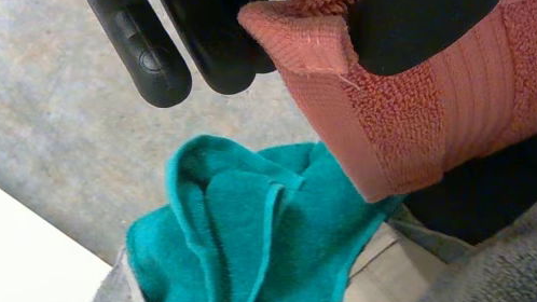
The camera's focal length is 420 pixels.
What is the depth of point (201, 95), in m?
0.603
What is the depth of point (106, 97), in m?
0.588
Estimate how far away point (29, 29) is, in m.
0.568
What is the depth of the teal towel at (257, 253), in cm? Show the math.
Actual size: about 14.0 cm
Endpoints: (164, 207), (342, 296)
Apparent size = sqrt((342 - 164)^2 + (296 - 207)^2) = 199 px
Distance from the camera = focal length * actual size / apparent size = 420 * 14.0 / 199 = 29.5 cm
